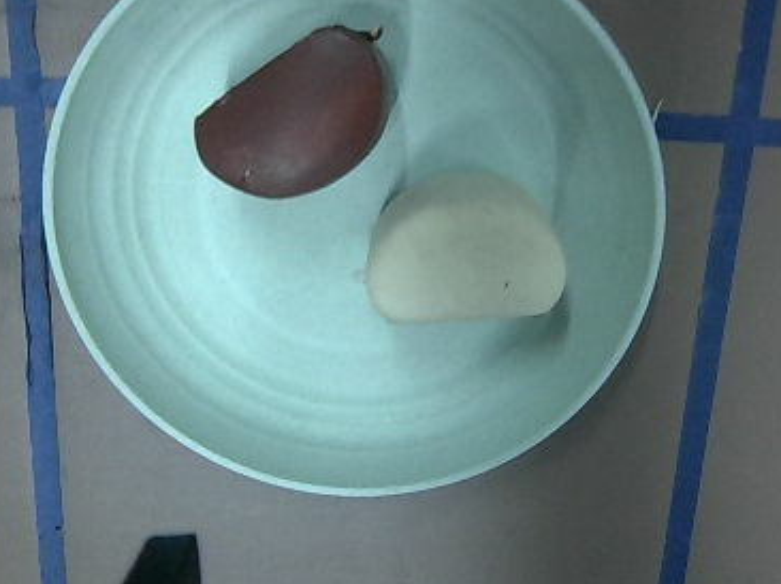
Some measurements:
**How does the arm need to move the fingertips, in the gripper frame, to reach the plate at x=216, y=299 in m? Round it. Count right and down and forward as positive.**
(-0.08, +0.00, +0.19)

